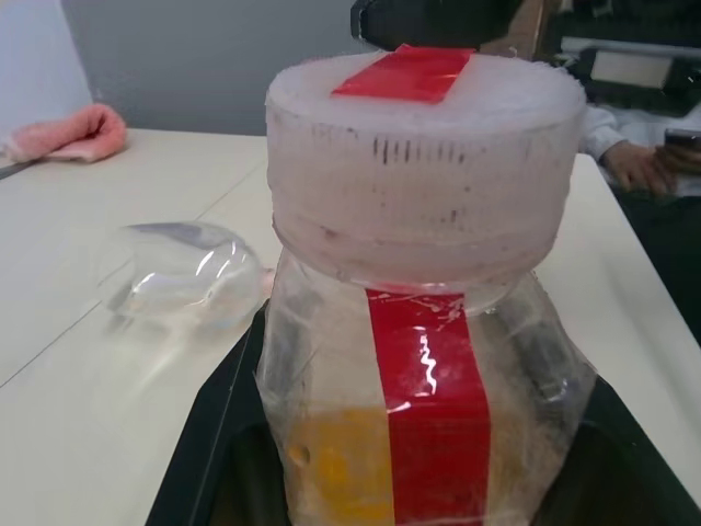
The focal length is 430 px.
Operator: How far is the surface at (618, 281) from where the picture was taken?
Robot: About 33.5 cm.
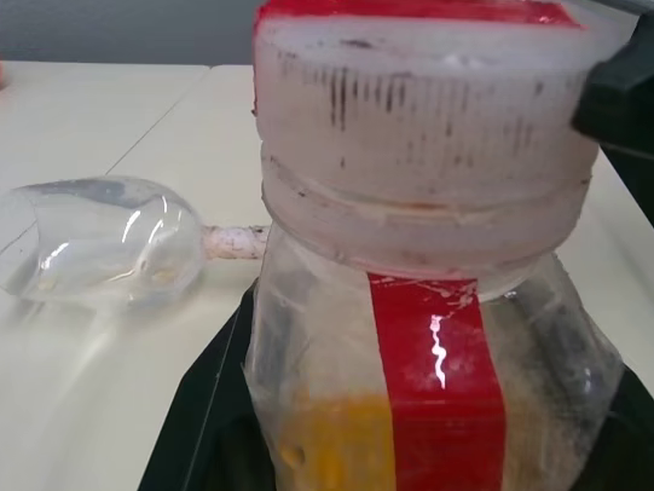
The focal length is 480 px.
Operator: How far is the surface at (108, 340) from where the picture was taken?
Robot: About 24.9 cm.
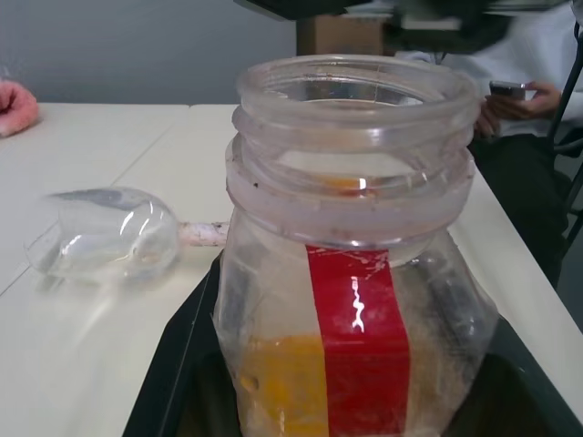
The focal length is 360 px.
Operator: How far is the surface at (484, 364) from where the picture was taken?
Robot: About 6.4 cm.
